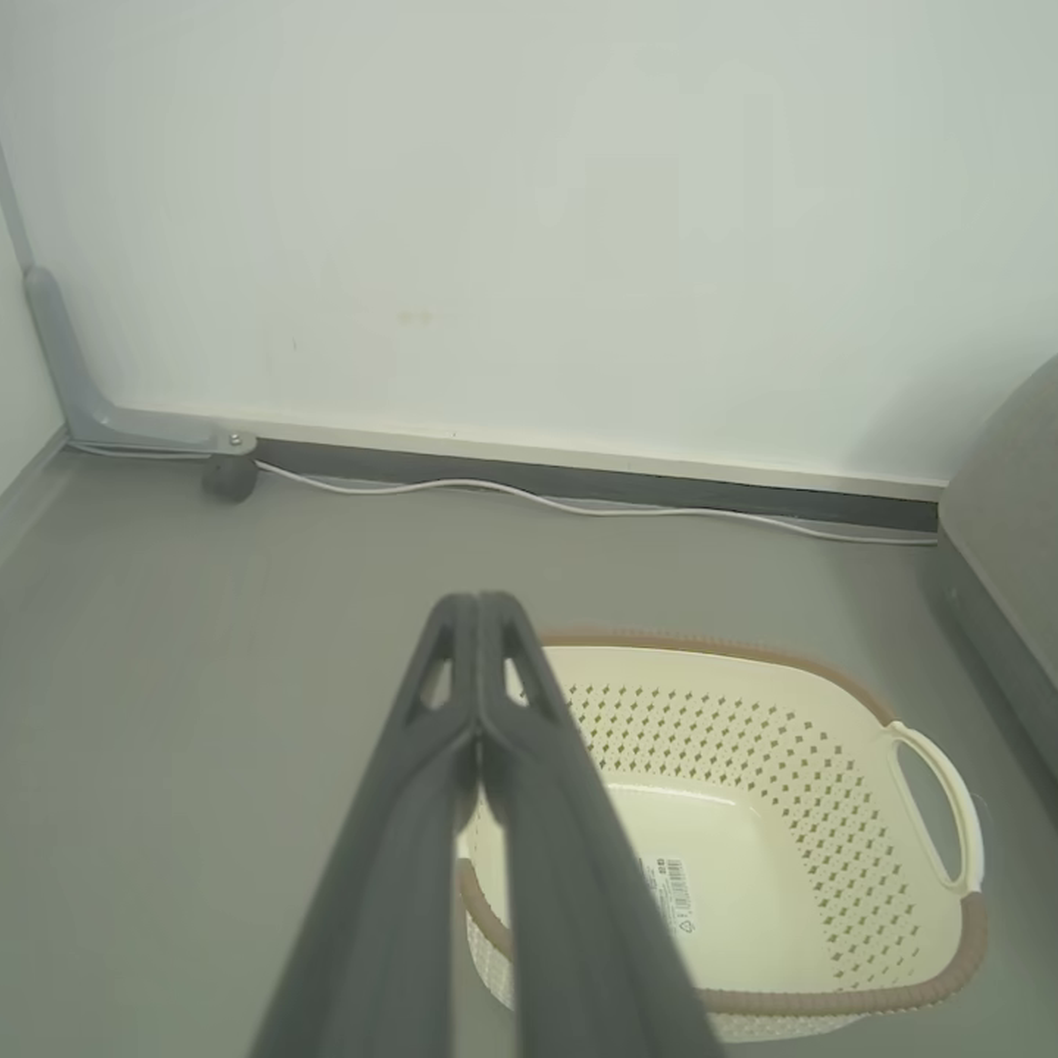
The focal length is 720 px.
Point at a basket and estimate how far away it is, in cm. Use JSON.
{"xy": [826, 923], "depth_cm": 50.9}
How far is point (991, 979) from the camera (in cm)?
50.7
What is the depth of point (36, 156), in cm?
66.3
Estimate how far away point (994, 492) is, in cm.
67.0
